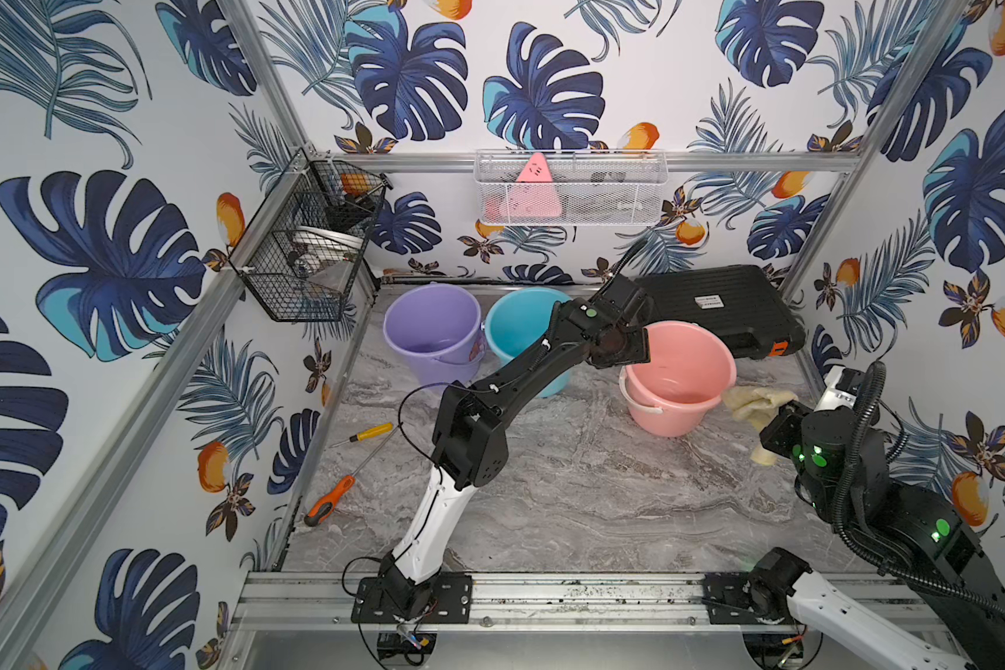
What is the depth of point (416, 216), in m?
1.087
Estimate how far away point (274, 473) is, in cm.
86.7
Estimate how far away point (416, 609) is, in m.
0.658
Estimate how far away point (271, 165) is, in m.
0.859
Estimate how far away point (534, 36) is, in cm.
77.5
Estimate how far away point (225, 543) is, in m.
0.734
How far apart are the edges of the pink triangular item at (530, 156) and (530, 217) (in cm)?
12.3
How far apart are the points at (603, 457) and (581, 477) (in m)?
0.064
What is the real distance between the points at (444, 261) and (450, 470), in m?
0.784
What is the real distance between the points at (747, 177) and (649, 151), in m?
0.245
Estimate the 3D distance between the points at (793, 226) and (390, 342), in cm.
101.5
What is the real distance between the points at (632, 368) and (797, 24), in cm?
67.4
